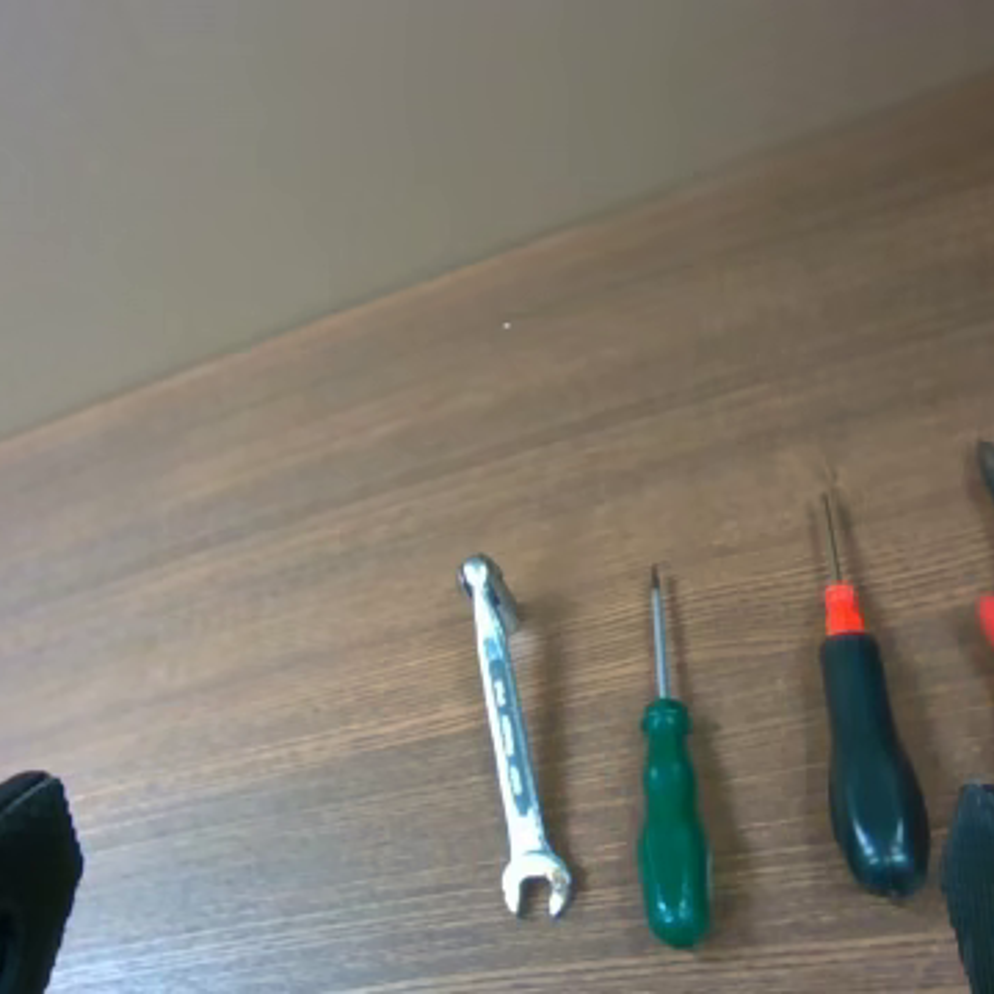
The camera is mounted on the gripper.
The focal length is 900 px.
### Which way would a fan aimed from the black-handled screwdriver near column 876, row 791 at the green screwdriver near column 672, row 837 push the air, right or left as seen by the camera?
Left

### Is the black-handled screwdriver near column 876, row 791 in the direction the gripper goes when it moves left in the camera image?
No

